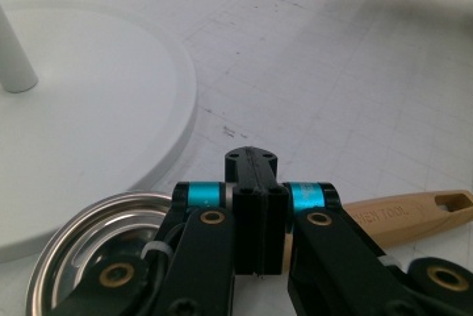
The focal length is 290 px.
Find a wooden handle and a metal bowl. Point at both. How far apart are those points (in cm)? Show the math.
Wooden handle: at (400, 219), depth ≈ 12.8 cm
Metal bowl: at (111, 229), depth ≈ 10.4 cm
Gap in the image plane ≈ 12.1 cm
Depth gap = 12.8 - 10.4 = 2.4 cm
Straight-line distance = sqrt(gap in the image plane^2 + depth gap^2) = sqrt(12.1^2 + 2.4^2) = 12.3 cm
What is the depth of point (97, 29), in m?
0.210
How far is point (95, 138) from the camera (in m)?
0.148
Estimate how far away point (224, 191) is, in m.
0.077
